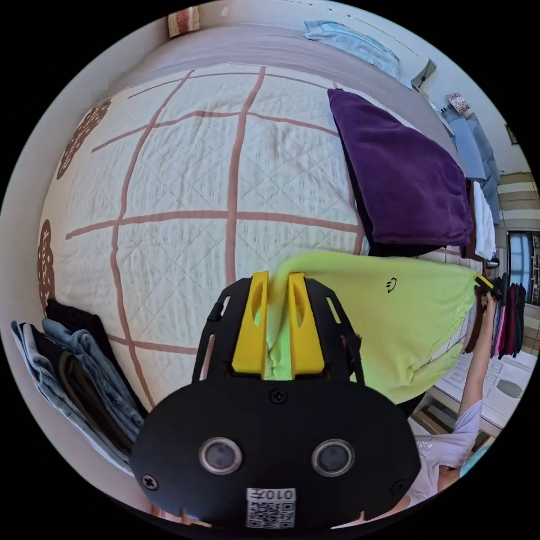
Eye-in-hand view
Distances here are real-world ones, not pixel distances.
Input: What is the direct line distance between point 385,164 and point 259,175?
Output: 19.5 centimeters
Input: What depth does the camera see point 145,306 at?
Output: 19.6 centimeters
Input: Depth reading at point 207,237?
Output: 20.6 centimeters
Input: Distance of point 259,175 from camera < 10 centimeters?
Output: No
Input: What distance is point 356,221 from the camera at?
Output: 23.1 centimeters
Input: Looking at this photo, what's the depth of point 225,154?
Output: 19.8 centimeters
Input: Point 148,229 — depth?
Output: 18.9 centimeters
